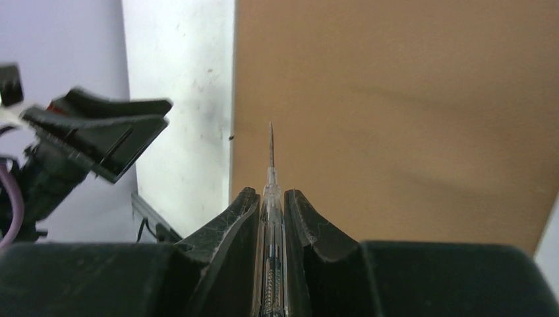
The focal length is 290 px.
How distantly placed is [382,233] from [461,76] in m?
0.133

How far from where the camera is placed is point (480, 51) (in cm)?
17.2

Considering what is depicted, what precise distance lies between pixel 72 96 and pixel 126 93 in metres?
0.453

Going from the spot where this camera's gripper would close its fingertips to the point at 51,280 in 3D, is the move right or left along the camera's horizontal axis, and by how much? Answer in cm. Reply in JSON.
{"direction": "left", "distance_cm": 2.1}

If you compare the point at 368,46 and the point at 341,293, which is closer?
the point at 341,293

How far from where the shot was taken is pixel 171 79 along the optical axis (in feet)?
1.735

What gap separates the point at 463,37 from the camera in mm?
177

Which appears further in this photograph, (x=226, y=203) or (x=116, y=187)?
(x=116, y=187)

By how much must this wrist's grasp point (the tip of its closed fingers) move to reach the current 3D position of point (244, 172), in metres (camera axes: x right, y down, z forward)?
(-0.039, 0.000, 0.220)

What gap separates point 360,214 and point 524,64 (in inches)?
6.09

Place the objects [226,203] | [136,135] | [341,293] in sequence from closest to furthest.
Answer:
[341,293]
[136,135]
[226,203]

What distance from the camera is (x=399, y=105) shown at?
0.213 meters

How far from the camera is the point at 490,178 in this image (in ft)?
0.586

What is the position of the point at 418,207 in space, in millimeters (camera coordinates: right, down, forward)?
(106, 37, 215)

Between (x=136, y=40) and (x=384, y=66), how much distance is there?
1.989 feet

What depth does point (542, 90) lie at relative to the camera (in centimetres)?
15.5

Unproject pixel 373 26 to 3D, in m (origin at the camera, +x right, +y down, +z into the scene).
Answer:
(0.073, -0.101, 0.217)

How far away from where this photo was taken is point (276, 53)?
296mm

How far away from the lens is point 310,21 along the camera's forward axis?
259 mm

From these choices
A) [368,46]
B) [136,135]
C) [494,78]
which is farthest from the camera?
[136,135]

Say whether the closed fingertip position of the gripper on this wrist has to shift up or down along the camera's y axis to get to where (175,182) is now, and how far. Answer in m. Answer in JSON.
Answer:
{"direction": "down", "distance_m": 0.032}

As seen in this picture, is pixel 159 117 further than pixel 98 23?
No

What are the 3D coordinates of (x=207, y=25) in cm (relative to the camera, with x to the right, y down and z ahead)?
(-10.3, -19.4, 41.6)

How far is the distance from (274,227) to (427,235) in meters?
0.150

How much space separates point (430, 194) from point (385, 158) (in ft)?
0.138

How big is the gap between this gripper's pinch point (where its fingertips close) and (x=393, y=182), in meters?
0.122

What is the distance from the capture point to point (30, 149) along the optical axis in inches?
12.39
